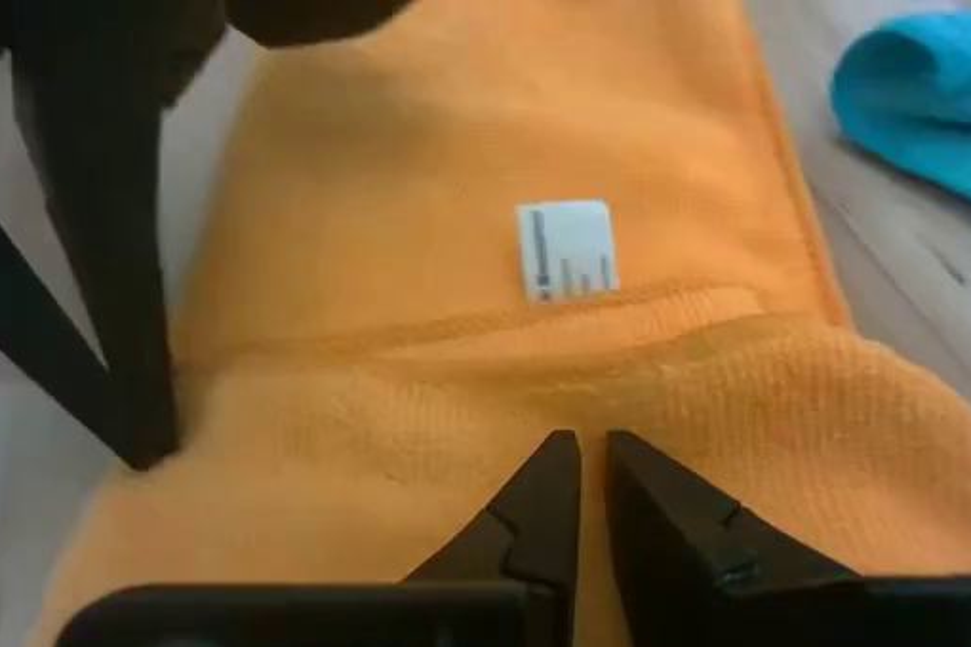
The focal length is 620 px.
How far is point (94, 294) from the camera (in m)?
0.10
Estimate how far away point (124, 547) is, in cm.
10.4
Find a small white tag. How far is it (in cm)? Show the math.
Pixel: (568, 248)
Edge pixels: (563, 202), (571, 297)
Size in pixels = sqrt((571 - 563)**2 + (297 - 202)**2) = 95 px
Physical size ~ 2.1 cm
Depth = focal length * physical size / size in pixels = 620 * 2.1 / 95 = 13.7 cm
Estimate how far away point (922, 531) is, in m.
0.10
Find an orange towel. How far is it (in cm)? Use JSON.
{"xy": [490, 132], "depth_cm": 15.9}
